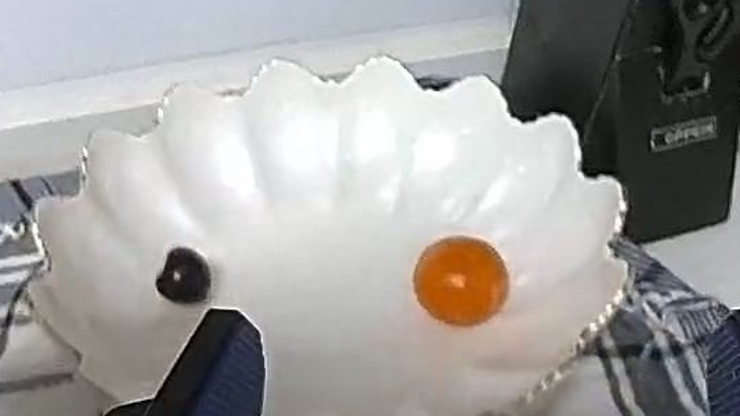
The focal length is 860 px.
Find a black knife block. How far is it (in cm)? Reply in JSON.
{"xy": [641, 26], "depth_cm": 41.1}
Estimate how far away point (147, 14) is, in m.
0.501
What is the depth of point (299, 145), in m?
0.491
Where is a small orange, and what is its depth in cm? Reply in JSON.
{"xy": [461, 278], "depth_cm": 39.6}
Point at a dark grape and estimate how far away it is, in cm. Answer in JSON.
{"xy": [184, 275], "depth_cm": 40.0}
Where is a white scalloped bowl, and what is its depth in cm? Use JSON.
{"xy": [336, 234], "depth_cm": 46.4}
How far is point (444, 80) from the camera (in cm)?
56.3
